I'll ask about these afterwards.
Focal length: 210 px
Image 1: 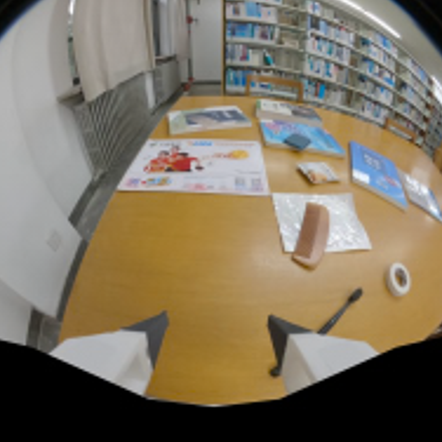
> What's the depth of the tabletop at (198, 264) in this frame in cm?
28.8
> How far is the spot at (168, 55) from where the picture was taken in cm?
247.0
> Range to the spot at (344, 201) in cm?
37.2
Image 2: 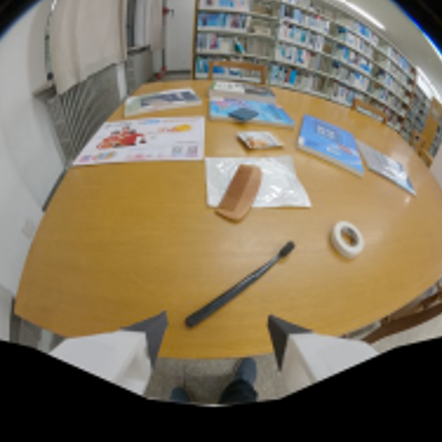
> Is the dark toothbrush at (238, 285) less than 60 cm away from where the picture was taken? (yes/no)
Yes
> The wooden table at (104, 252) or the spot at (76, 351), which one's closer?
spot at (76, 351)
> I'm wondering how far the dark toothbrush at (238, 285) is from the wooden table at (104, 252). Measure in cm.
19.0
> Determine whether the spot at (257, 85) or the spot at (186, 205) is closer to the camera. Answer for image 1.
spot at (186, 205)
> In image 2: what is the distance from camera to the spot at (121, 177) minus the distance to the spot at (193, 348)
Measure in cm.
16.1
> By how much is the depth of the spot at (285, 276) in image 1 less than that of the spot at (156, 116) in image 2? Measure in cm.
25.7
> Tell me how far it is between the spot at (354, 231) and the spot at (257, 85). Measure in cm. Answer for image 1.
228.6
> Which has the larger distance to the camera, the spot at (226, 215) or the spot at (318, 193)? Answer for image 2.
spot at (318, 193)
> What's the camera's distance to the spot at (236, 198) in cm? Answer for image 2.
33.1
